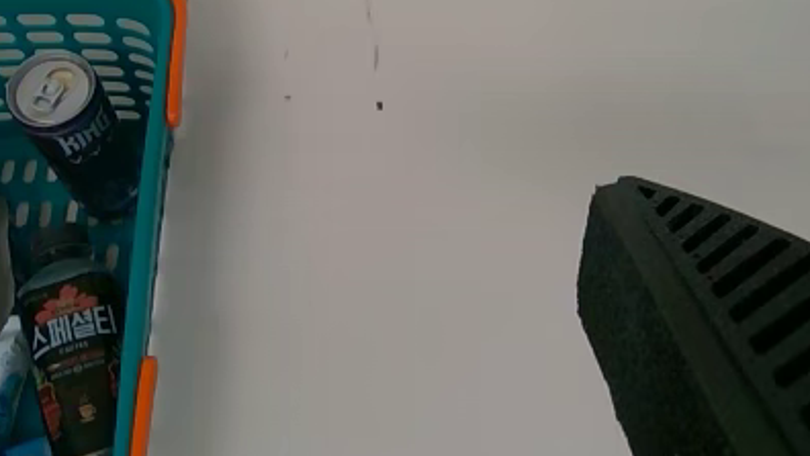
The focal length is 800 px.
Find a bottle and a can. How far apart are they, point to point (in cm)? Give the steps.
Bottle: at (70, 301), depth ~ 51.5 cm
Can: at (60, 107), depth ~ 48.6 cm
Difference across the image ~ 12.5 cm
Depth difference = 51.5 - 48.6 = 2.9 cm
Distance = sqrt(difference across the image**2 + depth difference**2) = sqrt(12.5**2 + 2.9**2) = 12.8 cm
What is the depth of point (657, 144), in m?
0.49
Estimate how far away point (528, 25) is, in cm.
53.0
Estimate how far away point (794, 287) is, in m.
0.09
